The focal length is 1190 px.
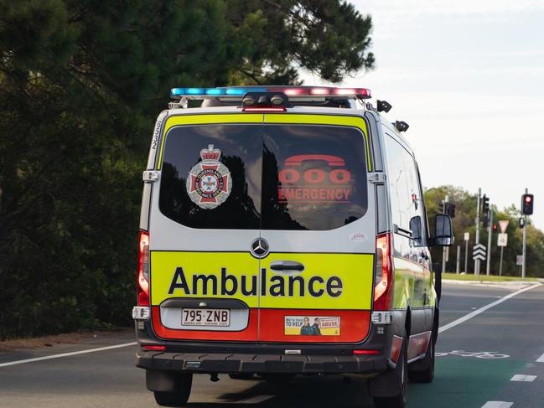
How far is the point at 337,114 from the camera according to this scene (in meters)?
9.39

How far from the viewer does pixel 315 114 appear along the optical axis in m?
9.41

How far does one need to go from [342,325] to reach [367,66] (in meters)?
20.4

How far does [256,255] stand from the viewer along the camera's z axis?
30.5ft

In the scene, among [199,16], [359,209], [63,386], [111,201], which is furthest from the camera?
[111,201]

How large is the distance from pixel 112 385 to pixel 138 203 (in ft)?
36.6

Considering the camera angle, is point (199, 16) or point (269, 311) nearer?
point (269, 311)

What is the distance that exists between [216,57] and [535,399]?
34.9ft

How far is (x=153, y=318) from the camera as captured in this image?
9.40 m

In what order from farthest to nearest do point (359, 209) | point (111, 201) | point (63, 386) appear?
1. point (111, 201)
2. point (63, 386)
3. point (359, 209)

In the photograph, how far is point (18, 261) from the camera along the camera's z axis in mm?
23812

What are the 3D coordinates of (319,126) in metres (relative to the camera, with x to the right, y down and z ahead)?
(0.38, -0.62, 9.38)

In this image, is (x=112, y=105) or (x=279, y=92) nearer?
(x=279, y=92)

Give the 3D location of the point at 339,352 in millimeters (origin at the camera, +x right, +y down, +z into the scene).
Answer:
(525, 1147, 9172)

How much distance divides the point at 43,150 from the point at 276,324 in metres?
13.9

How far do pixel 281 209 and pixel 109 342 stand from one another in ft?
30.1

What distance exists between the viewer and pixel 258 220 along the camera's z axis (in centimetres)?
935

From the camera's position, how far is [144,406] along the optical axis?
33.6 feet

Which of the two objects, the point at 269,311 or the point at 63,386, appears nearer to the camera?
the point at 269,311

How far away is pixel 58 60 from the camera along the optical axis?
1627 cm

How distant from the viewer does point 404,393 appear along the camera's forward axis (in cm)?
1009

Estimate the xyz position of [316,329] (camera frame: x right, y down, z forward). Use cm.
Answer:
(34, 98, 921)

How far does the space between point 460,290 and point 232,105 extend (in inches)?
1449
